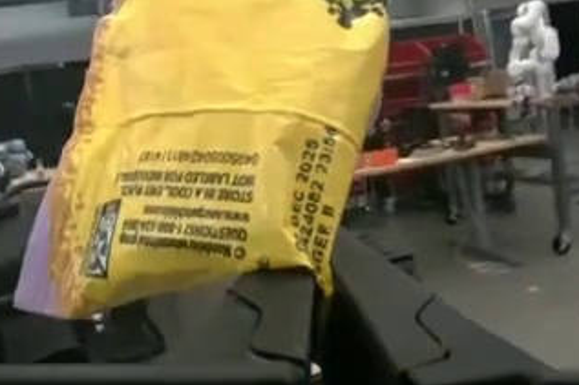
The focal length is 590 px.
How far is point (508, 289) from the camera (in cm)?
310.2
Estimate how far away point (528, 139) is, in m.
3.48
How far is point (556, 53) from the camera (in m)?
3.45
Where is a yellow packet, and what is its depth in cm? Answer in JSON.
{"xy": [201, 183], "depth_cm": 9.0}
